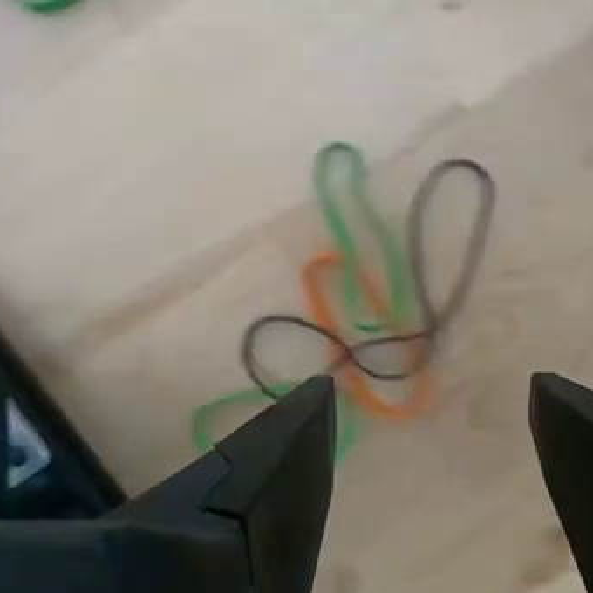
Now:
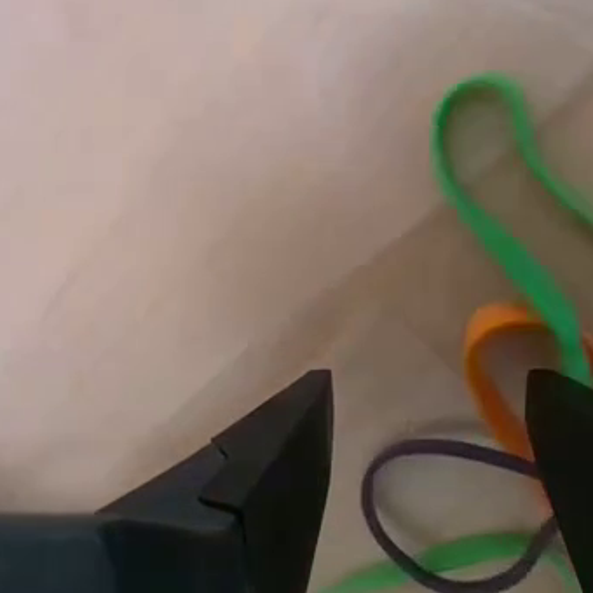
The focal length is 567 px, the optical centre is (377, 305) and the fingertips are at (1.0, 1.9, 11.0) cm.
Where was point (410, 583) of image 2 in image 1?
[261, 404]
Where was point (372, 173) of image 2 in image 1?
[284, 175]
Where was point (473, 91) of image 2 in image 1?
[340, 146]
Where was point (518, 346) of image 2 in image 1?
[337, 272]
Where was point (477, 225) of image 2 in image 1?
[327, 211]
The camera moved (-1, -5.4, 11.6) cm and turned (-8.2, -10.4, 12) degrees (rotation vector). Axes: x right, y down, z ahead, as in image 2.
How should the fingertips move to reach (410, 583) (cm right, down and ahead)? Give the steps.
Same point in image 1: (261, 404)
Lens distortion: small
With the camera's turn undone = (261, 404) rotated by (8.2, 10.4, -12) degrees = (380, 332)
Shift in y = 332 - 583 = -251 px
Pixels from centre = 332 - 305 = 27 px
Depth = (focal length × move down - pixels from centre × move ahead) / shift = (567 × (-5.4) - 27 × 11.6) / (-251) = (-3061.8 - 313.2) / (-251) = -3375 / (-251) = 13.4 cm
Right of the camera = (x - centre x) × depth / focal length = (410 - 377) × 13.4 / 567 = 0.8 cm
Down from the camera = (y - centre y) × depth / focal length = (583 - 305) × 13.4 / 567 = 6.6 cm
Offset = (right, down, depth) - fingertips = (0.8, 6.6, 13.4) - (1.0, 1.9, 11.0) = (-0.2, 4.7, 2.4) cm
Between the fingers? no
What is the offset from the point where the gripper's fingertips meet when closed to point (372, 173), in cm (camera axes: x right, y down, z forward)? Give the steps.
Same point in image 1: (284, 175)
Lens distortion: small
With the camera's turn undone = (284, 175) rotated by (8.2, 10.4, -12) degrees = (351, 102)
Shift in y = 102 - 173 = -71 px
Pixels from centre = 102 - 305 = -203 px
Depth = (focal length × move down - pixels from centre × move ahead) / shift = (567 × (-5.4) - (-203) × 11.6) / (-71) = (-3061.8 - (-2354.8)) / (-71) = -707 / (-71) = 10.0 cm
Right of the camera = (x - centre x) × depth / focal length = (372 - 377) × 10.0 / 567 = -0.1 cm
Down from the camera = (y - centre y) × depth / focal length = (173 - 305) × 10.0 / 567 = -2.3 cm
Offset = (right, down, depth) - fingertips = (-0.1, -2.3, 10.0) - (1.0, 1.9, 11.0) = (-1.1, -4.2, -1.0) cm
Between the fingers? no
